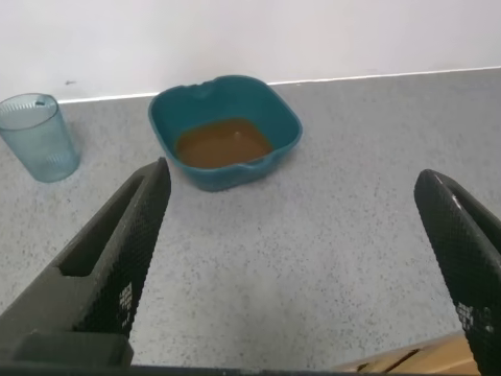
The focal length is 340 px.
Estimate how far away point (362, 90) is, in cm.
73.7
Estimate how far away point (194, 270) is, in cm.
43.9
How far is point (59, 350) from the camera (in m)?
0.060
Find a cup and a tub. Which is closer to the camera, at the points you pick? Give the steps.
Cup: at (35, 136), depth ≈ 44.8 cm
Tub: at (282, 119), depth ≈ 55.6 cm
Depths: 44.8 < 55.6
Closer to the camera: cup
